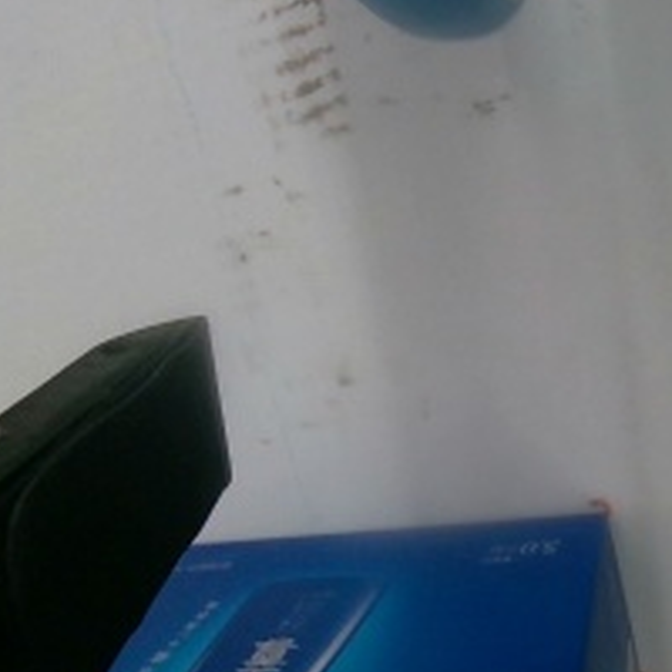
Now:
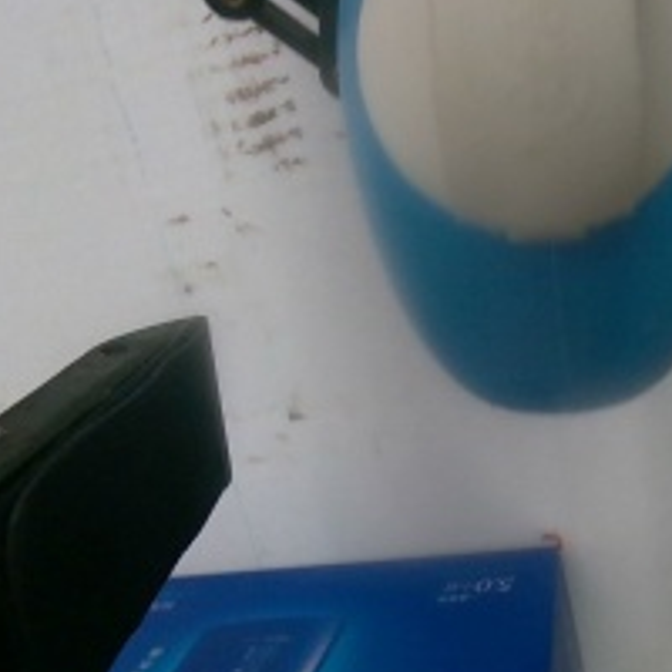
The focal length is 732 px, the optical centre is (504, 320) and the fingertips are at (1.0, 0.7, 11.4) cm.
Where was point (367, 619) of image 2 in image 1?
[411, 579]
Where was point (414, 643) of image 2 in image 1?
[456, 601]
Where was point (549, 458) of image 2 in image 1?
[596, 422]
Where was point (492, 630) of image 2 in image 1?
[533, 594]
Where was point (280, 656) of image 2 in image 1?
[325, 611]
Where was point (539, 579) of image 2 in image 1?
[584, 545]
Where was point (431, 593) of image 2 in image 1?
[475, 555]
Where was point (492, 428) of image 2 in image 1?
[537, 391]
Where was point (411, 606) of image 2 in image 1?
[454, 568]
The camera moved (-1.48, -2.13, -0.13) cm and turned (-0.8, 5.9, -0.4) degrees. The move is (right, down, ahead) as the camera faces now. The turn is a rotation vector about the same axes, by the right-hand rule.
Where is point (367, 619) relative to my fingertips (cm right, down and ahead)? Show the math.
Same point in image 1: (411, 579)
Lens distortion: small
Without the rotation = (411, 579) rotated by (0.8, -5.9, 0.4) degrees = (332, 571)
Shift in y = 571 − 619 = -48 px
Pixels from centre = 571 − 320 = 251 px
Depth = (focal length × move down − pixels from centre × move ahead) ÷ shift = (732 × (-2.13) − 251 × (-0.13)) ÷ (-48) = (-1559.16 − (-32.63)) ÷ (-48) = -1526.53 ÷ (-48) = 31.8 cm
Right of the camera ≈ -6.0 cm
Down from the camera ≈ 13.2 cm
From the fingertips = (right, down, depth) − fingertips = (-6.0, 13.2, 31.8) − (1.0, 0.7, 11.4) = (-7.0, 12.5, 20.4) cm
Would closing now pinch that exact spot? no
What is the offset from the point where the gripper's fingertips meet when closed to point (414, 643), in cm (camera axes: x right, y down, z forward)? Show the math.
Same point in image 1: (456, 601)
Lens distortion: small
Without the rotation = (456, 601) rotated by (0.8, -5.9, 0.4) degrees = (378, 592)
Shift in y = 592 − 643 = -51 px
Pixels from centre = 592 − 320 = 272 px
Depth = (focal length × move down − pixels from centre × move ahead) ÷ shift = (732 × (-2.13) − 272 × (-0.13)) ÷ (-51) = (-1559.16 − (-35.36)) ÷ (-51) = -1523.8 ÷ (-51) = 29.9 cm
Right of the camera ≈ -3.7 cm
Down from the camera ≈ 13.3 cm
From the fingertips = (right, down, depth) − fingertips = (-3.7, 13.3, 29.9) − (1.0, 0.7, 11.4) = (-4.7, 12.6, 18.5) cm
Would closing now pinch that exact spot? no
